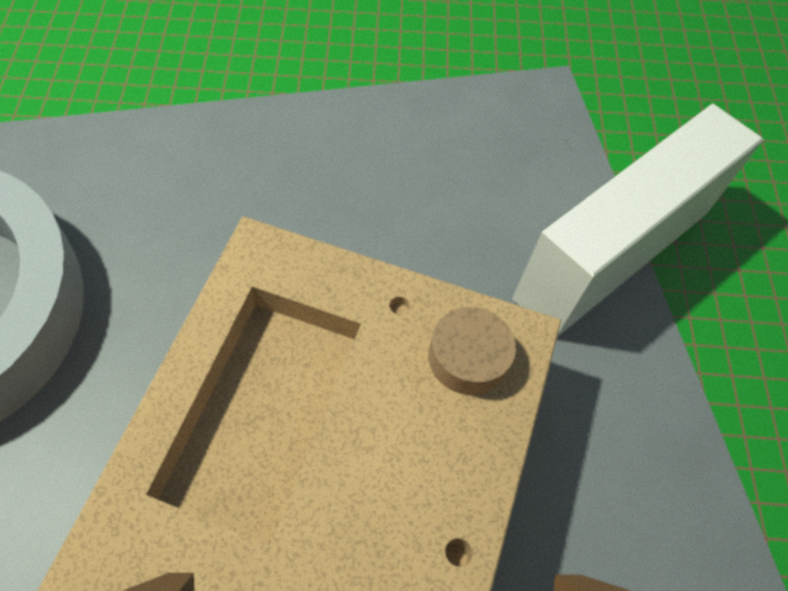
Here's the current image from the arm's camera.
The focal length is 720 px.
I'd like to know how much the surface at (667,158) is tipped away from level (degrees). 0
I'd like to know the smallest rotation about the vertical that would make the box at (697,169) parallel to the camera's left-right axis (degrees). 41
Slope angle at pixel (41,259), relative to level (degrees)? 0
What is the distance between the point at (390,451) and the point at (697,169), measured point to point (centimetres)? 14
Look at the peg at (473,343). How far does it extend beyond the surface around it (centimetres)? 1
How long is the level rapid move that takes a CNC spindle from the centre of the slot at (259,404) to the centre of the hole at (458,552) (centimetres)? 7
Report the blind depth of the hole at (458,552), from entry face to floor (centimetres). 1
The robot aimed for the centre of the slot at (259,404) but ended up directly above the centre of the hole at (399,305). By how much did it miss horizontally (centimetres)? 5
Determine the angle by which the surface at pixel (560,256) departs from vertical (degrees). 1
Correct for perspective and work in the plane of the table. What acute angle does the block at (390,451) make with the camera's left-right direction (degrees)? 71
